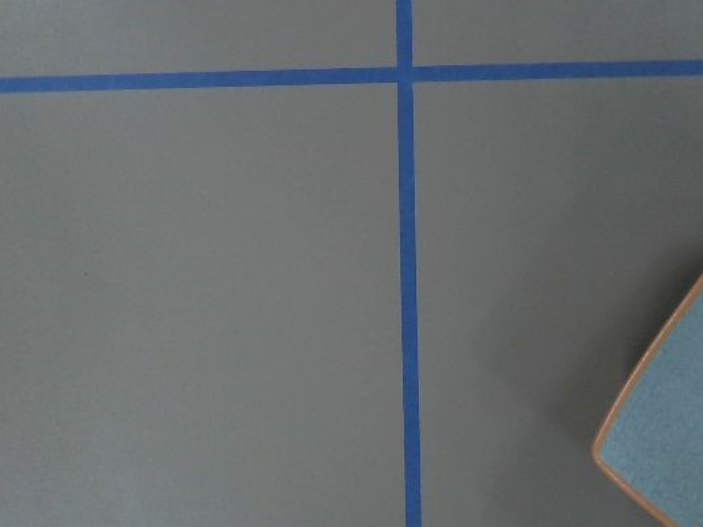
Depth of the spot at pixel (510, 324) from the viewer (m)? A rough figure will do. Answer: Roughly 0.40 m from the viewpoint.
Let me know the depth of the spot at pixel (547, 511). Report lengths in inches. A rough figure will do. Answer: It's 16 in away.
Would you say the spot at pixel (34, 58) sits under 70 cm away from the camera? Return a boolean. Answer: true
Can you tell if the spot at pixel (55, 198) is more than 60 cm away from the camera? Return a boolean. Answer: false
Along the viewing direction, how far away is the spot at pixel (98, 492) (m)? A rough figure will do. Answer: That's 0.40 m.
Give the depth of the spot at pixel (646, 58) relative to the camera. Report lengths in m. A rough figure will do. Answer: Close to 0.40 m.
